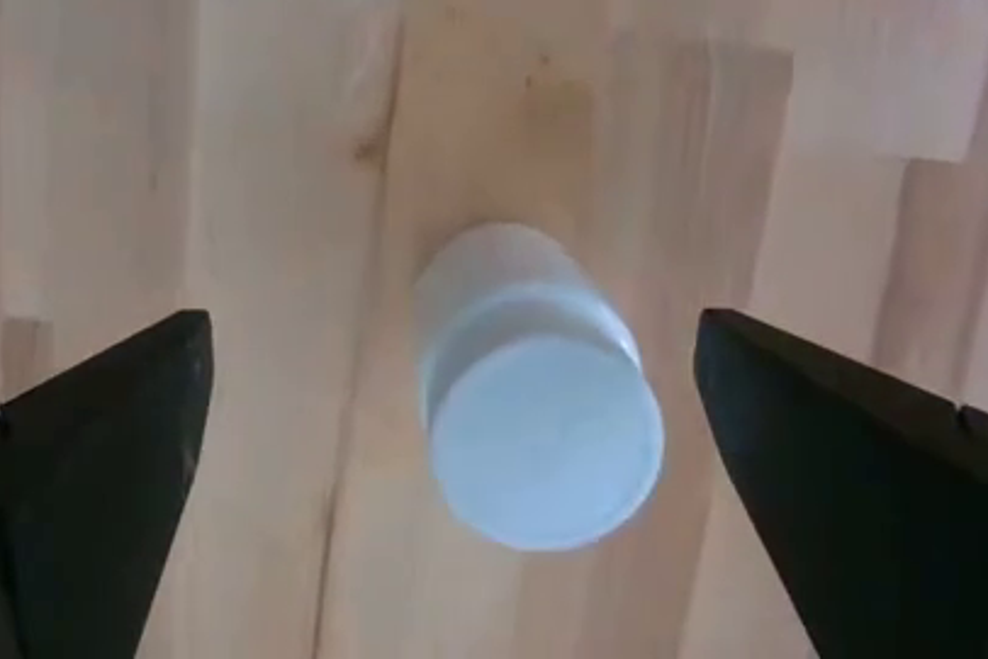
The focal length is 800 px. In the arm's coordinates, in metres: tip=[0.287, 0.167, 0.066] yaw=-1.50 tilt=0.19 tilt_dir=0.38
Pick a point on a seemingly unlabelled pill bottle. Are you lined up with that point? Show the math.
Seemingly unlabelled pill bottle: pixel (534, 385)
Spot straight below the gripper: (472, 316)
Error right in the picture ≈ 0.010 m
Error up in the picture ≈ -0.007 m
Picture right, in the arm's axes = (cos(yaw), sin(yaw)) = (cos(-1.50), sin(-1.50)) = (0.071, -0.997)
Picture up, in the arm's axes = (-sin(yaw), cos(yaw)) = (0.997, 0.071)
Move = error right × picture right + error up × picture up = 0.010 × (0.071, -0.997) + (-0.007) × (0.997, 0.071) = (-0.006, -0.010) m
New position = tip + move = (0.287, 0.167) + (-0.006, -0.010) = (0.281, 0.157) m
Length of the move = √((-0.006)² + (-0.010)²) = 0.012 m
Lined up (within 0.02 m)? 0.012 < 0.02, so yes
